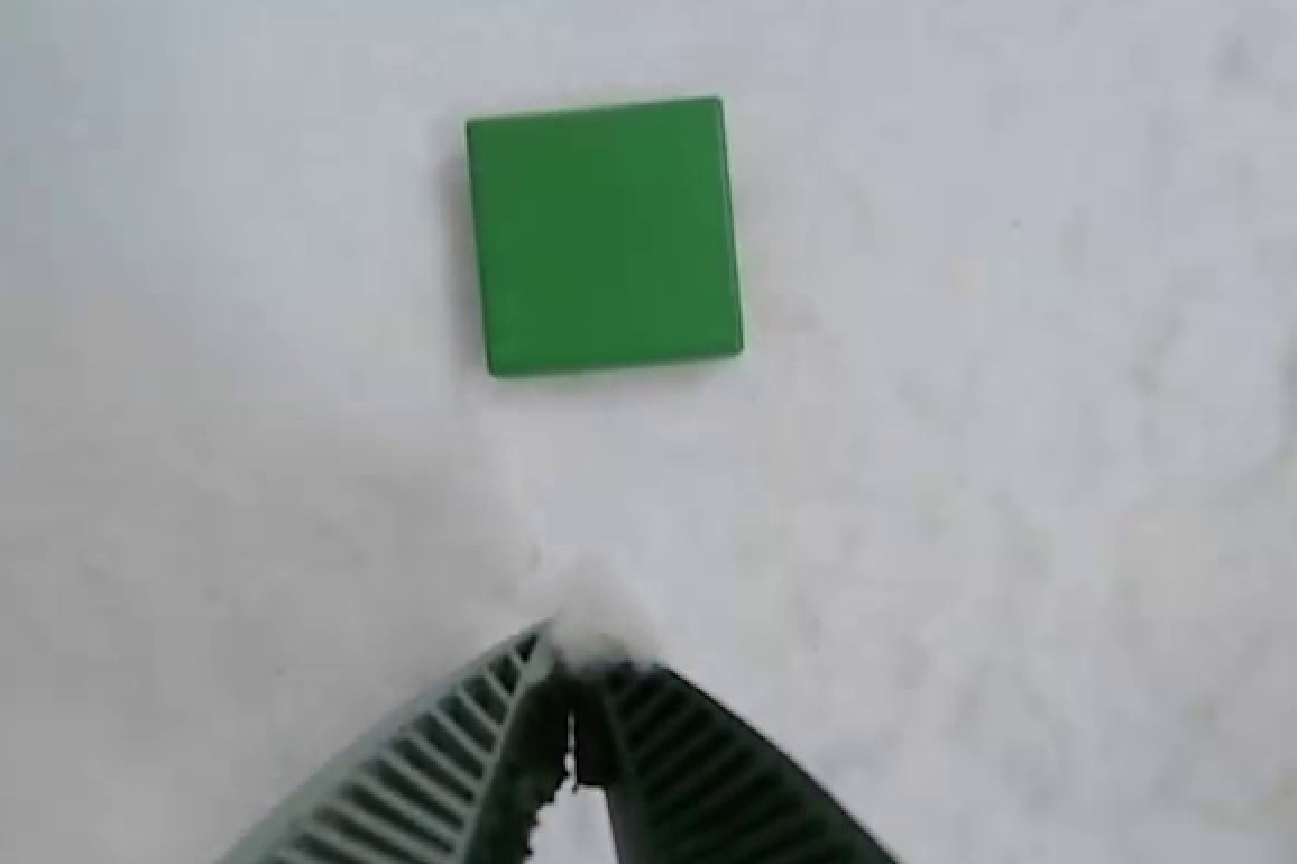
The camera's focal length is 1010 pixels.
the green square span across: 34 mm.
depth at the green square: 136 mm.
